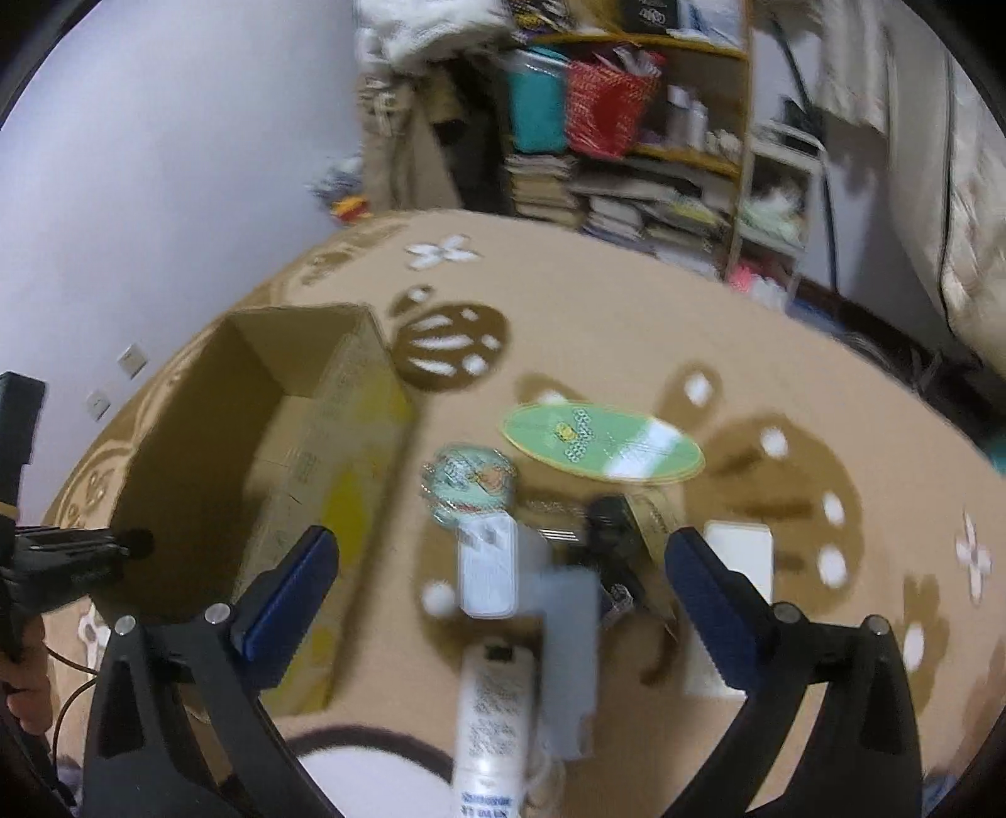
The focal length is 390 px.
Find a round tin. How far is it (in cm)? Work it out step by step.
Position in the image: (469, 482)
Opposite edges: (423, 497), (514, 465)
Apparent size = √((514 - 423)² + (497 - 465)²) = 96 px
Physical size ≈ 6.0 cm
Distance = focal length × physical size / apparent size = 390 × 6.0 / 96 = 24.4 cm
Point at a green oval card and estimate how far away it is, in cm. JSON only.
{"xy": [601, 441], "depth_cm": 26.2}
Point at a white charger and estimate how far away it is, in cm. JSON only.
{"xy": [488, 579], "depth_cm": 17.4}
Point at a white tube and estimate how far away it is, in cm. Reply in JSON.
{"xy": [497, 711], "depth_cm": 16.3}
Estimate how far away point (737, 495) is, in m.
0.225
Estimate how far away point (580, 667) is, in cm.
16.5
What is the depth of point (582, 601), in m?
0.183
